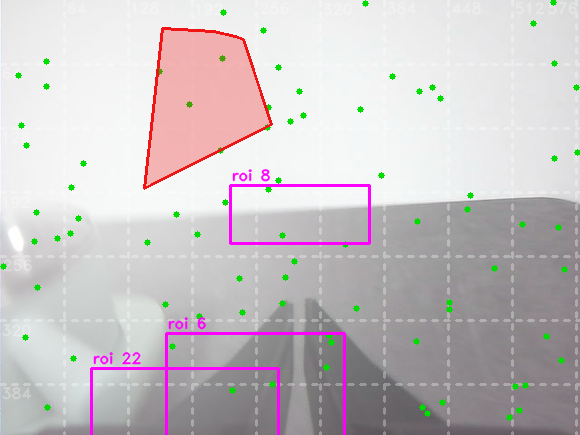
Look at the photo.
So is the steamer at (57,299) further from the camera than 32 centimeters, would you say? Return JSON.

{"answer": false}

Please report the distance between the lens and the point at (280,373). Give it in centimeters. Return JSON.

{"answer_cm": 9.1}

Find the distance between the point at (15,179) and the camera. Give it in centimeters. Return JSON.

{"answer_cm": 76.0}

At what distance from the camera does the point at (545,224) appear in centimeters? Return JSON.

{"answer_cm": 62.6}

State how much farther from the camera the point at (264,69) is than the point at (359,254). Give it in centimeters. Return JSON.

{"answer_cm": 11.1}

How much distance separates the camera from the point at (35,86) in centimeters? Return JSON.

{"answer_cm": 70.1}

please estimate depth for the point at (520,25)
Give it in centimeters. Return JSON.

{"answer_cm": 63.5}

